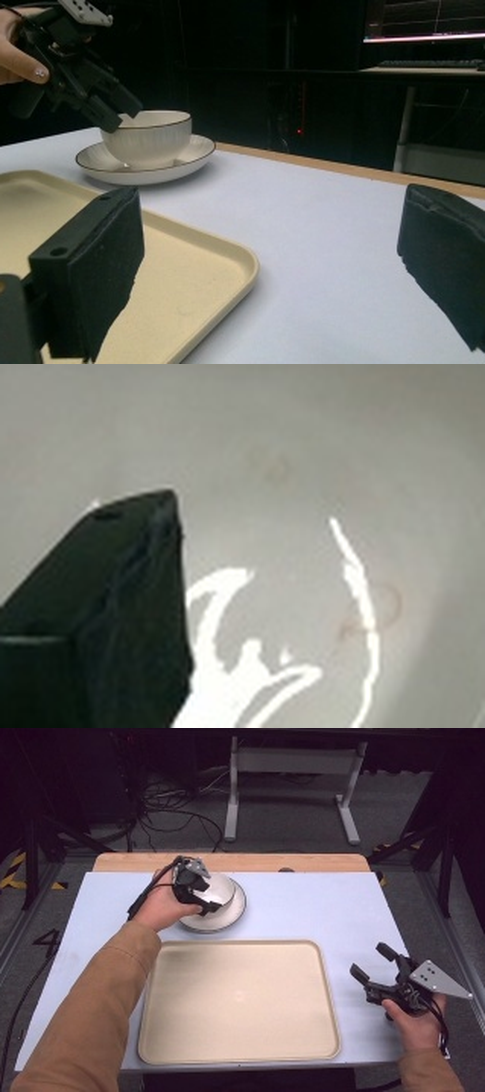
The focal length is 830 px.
please estimate depth for the spot at pixel (343,574)
Report lengths in centimeters. Approximately 17.5 cm
Camera-to-spot at pixel (228,650) range? Report lengths in centimeters. Approximately 17.8 cm
Could you figure out which of the spot at pixel (35,388) and the spot at pixel (354,620) is farther away? The spot at pixel (354,620)
At what distance from the camera does the spot at pixel (278,381) appear? Report lengths in centimeters. Approximately 15.7 cm
